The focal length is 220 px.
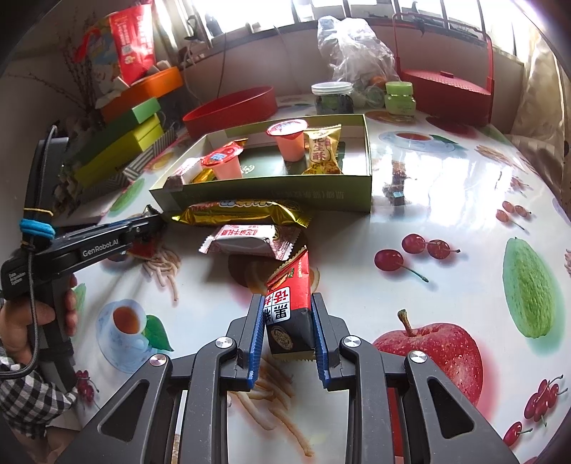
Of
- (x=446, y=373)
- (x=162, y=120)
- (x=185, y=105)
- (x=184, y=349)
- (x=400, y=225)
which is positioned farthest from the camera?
(x=185, y=105)

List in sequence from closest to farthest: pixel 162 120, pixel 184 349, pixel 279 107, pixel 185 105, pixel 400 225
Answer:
pixel 184 349 → pixel 400 225 → pixel 279 107 → pixel 162 120 → pixel 185 105

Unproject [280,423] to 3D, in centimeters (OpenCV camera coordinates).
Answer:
(-0.2, 9.8, 9.0)

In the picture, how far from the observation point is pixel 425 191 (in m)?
0.17

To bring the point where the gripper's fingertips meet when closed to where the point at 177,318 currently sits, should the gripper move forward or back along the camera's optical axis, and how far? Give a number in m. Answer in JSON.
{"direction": "forward", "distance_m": 0.019}

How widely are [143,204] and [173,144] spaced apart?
257mm

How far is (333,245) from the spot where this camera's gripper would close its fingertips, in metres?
0.06

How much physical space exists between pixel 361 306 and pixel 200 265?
132 millimetres

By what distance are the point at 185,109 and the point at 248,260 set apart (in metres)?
0.69

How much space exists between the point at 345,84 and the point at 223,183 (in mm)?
281

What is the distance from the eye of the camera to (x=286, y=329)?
0.318 ft

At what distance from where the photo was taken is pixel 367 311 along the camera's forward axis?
122 millimetres

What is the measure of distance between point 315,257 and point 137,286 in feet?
0.56

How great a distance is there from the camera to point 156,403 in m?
0.04

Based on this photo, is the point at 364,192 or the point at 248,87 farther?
the point at 248,87

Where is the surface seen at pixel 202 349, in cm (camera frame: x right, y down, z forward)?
(-3.0, 3.9, 7.1)

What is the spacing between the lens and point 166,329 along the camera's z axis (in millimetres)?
143

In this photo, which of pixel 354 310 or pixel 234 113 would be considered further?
pixel 234 113

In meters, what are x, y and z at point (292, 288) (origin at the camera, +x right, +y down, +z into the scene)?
(0.004, 0.023, 0.111)

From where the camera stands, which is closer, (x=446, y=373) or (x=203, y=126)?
(x=446, y=373)

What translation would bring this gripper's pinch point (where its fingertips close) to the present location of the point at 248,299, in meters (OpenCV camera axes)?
(-0.026, 0.003, 0.017)

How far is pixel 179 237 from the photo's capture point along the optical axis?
0.685 ft

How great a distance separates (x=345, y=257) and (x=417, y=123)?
295 mm

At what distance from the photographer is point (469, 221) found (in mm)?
139

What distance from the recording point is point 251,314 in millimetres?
97

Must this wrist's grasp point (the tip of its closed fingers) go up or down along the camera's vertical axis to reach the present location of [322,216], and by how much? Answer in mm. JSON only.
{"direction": "up", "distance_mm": 59}

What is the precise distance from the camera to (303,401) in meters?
0.10
